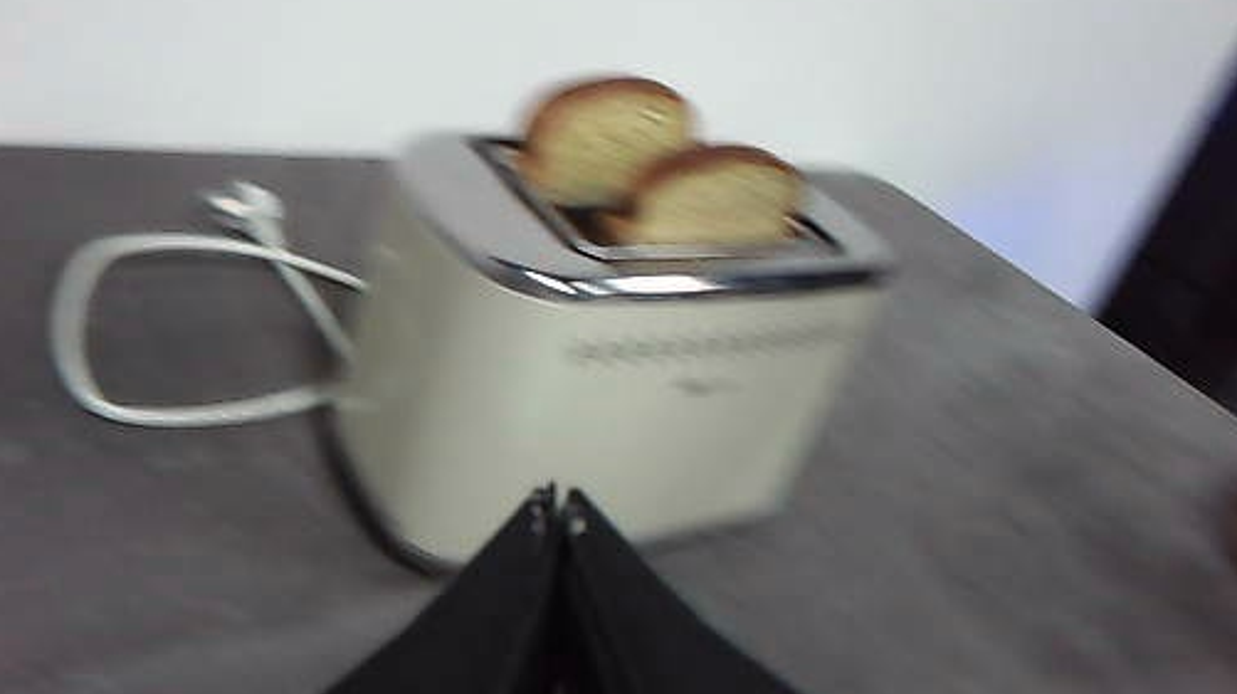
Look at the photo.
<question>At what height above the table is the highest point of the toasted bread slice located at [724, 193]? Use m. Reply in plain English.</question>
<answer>Measured up from the table, the highest point of the toasted bread slice located at [724, 193] is at 0.225 m.</answer>
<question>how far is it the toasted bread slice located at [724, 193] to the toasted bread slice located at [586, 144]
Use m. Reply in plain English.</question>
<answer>The segment joining the toasted bread slice located at [724, 193] and the toasted bread slice located at [586, 144] has a length of 0.080 m.</answer>
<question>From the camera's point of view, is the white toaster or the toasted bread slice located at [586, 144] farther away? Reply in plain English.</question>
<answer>Comparing the toasted bread slice located at [586, 144] with the white toaster, the object at greater depth is the toasted bread slice.</answer>
